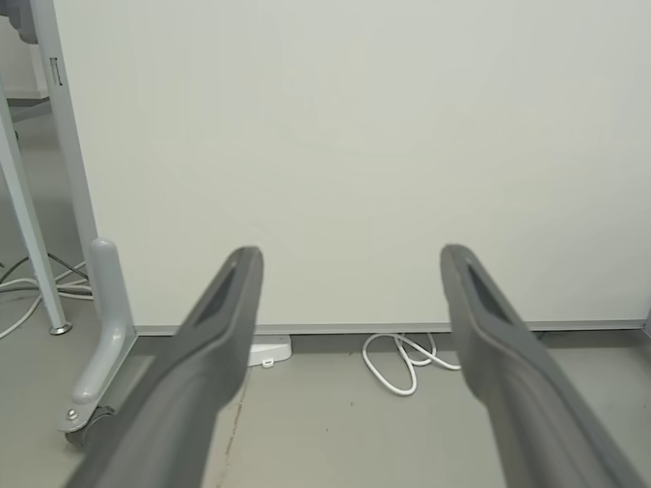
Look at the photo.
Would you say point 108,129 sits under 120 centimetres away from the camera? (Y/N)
Y
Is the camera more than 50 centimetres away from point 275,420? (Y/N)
Y
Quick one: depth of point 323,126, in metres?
Maybe 0.669 metres.
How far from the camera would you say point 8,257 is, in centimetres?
Point 8,257 sits about 124.9 centimetres away.
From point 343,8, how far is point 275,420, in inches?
Around 23.9 inches, point to point.
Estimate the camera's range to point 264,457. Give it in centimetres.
69.2 centimetres, roughly.
